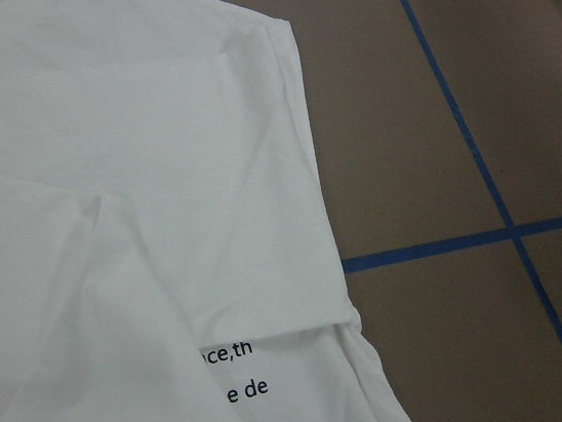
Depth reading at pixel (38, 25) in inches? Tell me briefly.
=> Depth: 12 inches.
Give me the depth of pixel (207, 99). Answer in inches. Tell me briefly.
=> Around 13 inches.
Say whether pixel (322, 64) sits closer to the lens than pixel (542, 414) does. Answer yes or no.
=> No.
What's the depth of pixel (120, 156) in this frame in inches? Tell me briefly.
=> Somewhere near 12 inches.
